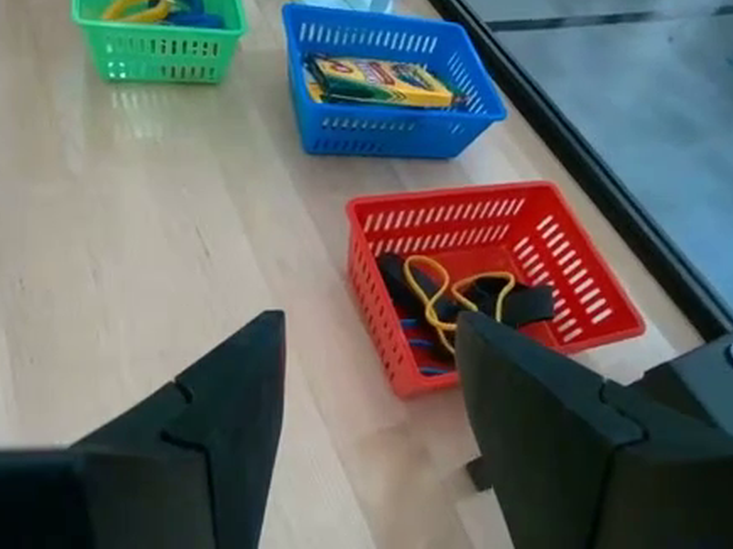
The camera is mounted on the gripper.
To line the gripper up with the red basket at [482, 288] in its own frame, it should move 0.086 m right and 0.093 m down.
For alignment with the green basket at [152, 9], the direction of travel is left.
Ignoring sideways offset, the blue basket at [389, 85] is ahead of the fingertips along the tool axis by 0.326 m.
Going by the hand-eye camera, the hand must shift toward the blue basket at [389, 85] up.
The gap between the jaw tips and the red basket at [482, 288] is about 0.251 m.
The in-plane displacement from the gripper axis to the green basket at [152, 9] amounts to 0.150 m left and 0.076 m up.
